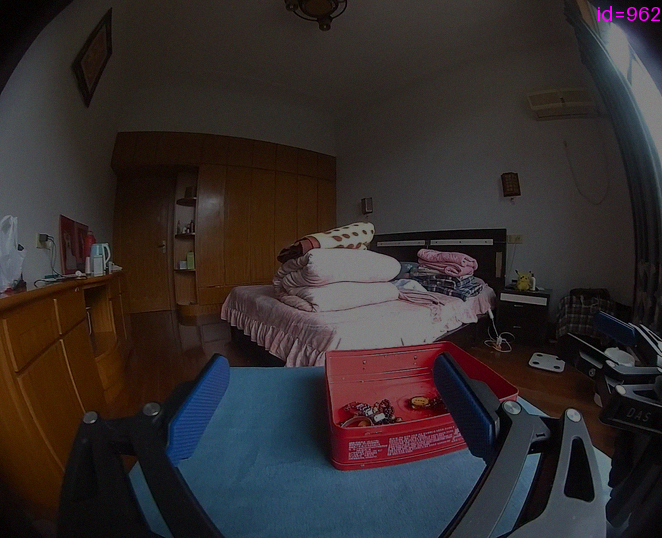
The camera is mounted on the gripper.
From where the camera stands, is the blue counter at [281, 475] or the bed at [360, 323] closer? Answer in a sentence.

That's the blue counter.

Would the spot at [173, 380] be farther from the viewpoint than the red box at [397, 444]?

Yes

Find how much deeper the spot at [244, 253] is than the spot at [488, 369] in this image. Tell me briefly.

Around 305 centimeters deeper.

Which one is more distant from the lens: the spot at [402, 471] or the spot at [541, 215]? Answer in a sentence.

The spot at [541, 215] is more distant.

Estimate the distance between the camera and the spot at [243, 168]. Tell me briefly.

323 centimeters or so.

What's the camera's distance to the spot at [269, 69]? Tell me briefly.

Around 251 centimeters.

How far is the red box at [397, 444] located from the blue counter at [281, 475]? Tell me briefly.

About 13 centimeters apart.

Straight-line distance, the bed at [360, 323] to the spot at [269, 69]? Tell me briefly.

~354 centimeters

